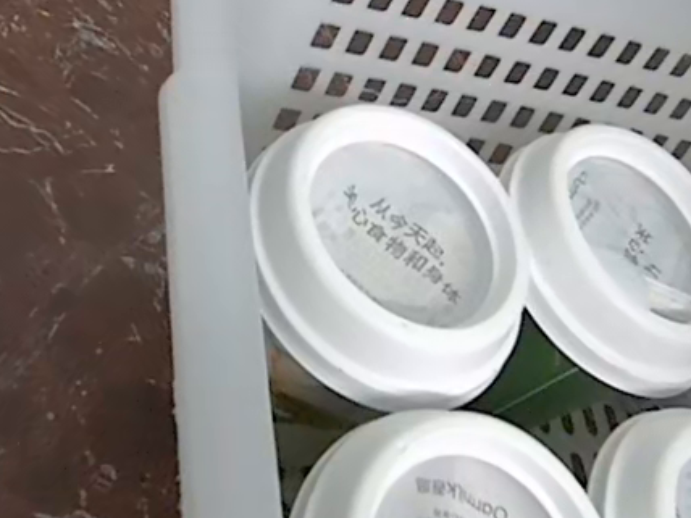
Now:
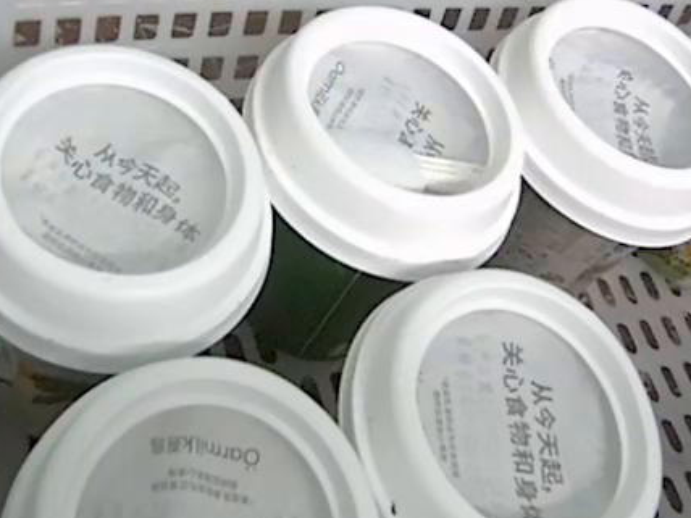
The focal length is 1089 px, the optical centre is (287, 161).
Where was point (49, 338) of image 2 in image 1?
[338, 365]
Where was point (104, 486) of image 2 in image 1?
[386, 512]
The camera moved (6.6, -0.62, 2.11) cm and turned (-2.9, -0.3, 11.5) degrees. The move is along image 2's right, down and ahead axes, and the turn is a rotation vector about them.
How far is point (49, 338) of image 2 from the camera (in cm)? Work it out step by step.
Same point in image 1: (338, 365)
Lens distortion: small, but non-square pixels can throw off triangulation
Depth by eye ~ 21.2 cm
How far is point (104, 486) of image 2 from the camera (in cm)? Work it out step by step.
Same point in image 1: (386, 512)
Lens distortion: small, but non-square pixels can throw off triangulation
Depth by eye ~ 19.9 cm
